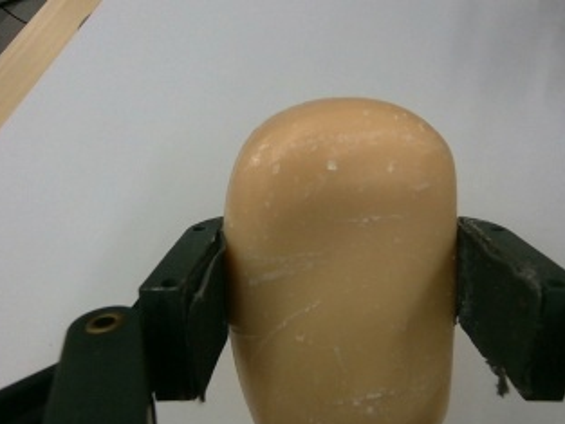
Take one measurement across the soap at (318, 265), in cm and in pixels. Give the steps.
Physical size ≈ 5.2 cm
Edges: (228, 265), (453, 265)
Size in the image = 453 − 228 = 225 px
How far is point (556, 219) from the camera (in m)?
0.22
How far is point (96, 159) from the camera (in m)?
0.28
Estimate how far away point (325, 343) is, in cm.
8.4
